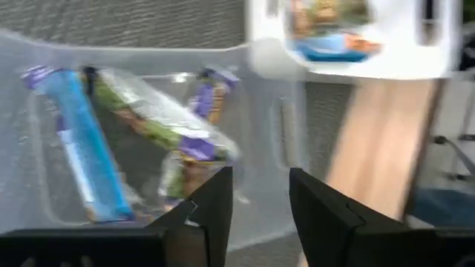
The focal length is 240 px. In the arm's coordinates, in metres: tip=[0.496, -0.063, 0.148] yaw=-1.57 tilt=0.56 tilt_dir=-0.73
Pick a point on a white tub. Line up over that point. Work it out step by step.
White tub: at (260, 52)
Going straight down, the gripper lands at: (208, 165)
Gap right in the image ≈ 0.048 m
Gap up in the image ≈ 0.102 m
Image right, in the arm's axes = (cos(yaw), sin(yaw)) = (cos(-1.57), sin(-1.57)) = (0.001, -1.000)
Image up, in the arm's axes = (-sin(yaw), cos(yaw)) = (1.000, 0.001)
Move = gap right · image right + gap up · image up = 0.048 · (0.001, -1.000) + 0.102 · (1.000, 0.001) = (0.102, -0.048) m
Target = tip + move = (0.496, -0.063) + (0.102, -0.048) = (0.598, -0.111) m
Distance to move = √(0.102² + (-0.048)²) = 0.113 m
Lined up to begin with (within 0.02 m)? 0.113 ≥ 0.02, so no
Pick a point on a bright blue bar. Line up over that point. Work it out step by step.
Bright blue bar: at (75, 149)
Going straight down, the gripper lands at: (208, 165)
Gap right in the image ≈ -0.093 m
Gap up in the image ≈ 0.013 m
Image right, in the arm's axes = (cos(yaw), sin(yaw)) = (cos(-1.57), sin(-1.57)) = (0.001, -1.000)
Image up, in the arm's axes = (-sin(yaw), cos(yaw)) = (1.000, 0.001)
Move = gap right · image right + gap up · image up = -0.093 · (0.001, -1.000) + 0.013 · (1.000, 0.001) = (0.013, 0.093) m
Target = tip + move = (0.496, -0.063) + (0.013, 0.093) = (0.509, 0.030) m
Distance to move = √(0.013² + 0.093²) = 0.094 m
Lined up to begin with (within 0.02 m)? 0.094 ≥ 0.02, so no
